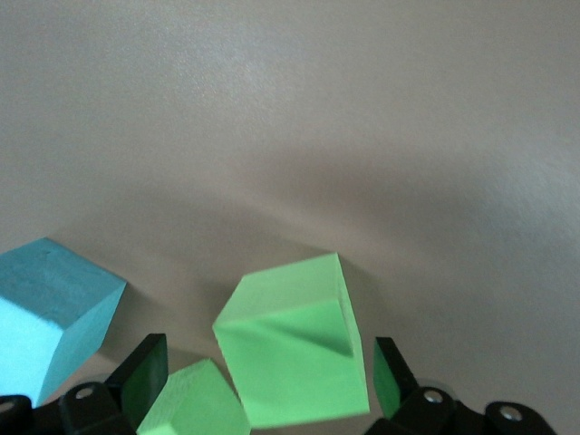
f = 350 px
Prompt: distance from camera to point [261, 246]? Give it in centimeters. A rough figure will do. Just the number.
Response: 21

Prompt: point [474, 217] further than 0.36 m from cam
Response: No

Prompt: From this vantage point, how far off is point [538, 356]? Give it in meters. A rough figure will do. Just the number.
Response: 0.21

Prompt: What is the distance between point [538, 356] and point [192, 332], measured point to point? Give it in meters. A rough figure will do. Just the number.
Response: 0.22

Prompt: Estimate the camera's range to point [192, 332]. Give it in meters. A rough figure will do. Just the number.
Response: 0.23

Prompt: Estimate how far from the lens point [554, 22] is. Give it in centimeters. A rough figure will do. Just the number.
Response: 17

